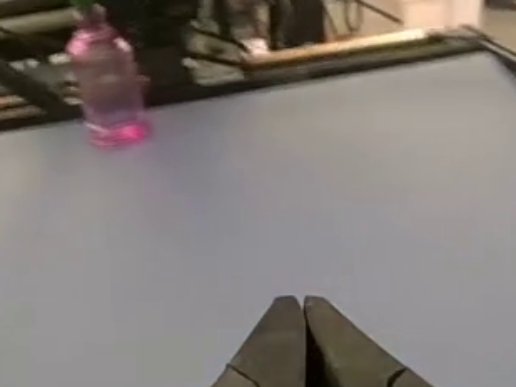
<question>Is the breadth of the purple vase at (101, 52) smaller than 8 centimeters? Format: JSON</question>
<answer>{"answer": true}</answer>
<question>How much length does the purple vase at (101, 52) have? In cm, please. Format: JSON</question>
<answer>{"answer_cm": 12.6}</answer>
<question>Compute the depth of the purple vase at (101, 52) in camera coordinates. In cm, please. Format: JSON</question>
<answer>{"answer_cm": 49.9}</answer>
